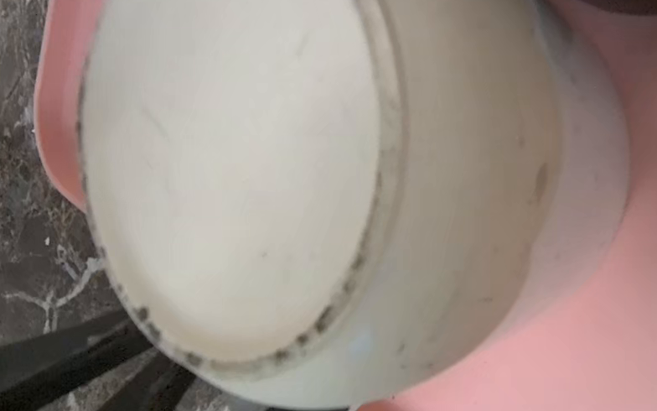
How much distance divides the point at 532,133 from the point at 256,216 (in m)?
0.04

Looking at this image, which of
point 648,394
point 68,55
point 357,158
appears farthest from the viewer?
point 68,55

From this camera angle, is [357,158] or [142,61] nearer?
[357,158]

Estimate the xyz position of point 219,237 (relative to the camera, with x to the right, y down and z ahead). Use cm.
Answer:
(-1.5, 0.5, 8.4)

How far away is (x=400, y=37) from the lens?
0.07 meters

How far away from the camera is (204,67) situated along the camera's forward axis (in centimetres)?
8.4

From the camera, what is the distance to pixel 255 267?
0.08m

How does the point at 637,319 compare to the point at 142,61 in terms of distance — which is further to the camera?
the point at 637,319

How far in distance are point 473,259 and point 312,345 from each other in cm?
2.5

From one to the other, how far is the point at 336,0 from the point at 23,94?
0.30 metres

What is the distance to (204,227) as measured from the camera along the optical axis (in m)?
0.09

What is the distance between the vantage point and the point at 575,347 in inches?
5.59

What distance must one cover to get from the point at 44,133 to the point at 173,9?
0.22 metres

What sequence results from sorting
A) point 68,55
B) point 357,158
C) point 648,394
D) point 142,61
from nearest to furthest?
point 357,158 < point 142,61 < point 648,394 < point 68,55

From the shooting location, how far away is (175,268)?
0.295ft

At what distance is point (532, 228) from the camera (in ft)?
0.28

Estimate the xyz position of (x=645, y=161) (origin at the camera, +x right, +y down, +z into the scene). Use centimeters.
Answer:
(8.0, -1.1, 13.1)

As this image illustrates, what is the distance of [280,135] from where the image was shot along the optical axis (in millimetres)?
76

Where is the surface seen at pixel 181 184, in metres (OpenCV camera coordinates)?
(-0.020, -0.002, 0.089)

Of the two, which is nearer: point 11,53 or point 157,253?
point 157,253

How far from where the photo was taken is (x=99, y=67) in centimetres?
10.0

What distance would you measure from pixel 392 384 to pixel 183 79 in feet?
0.17
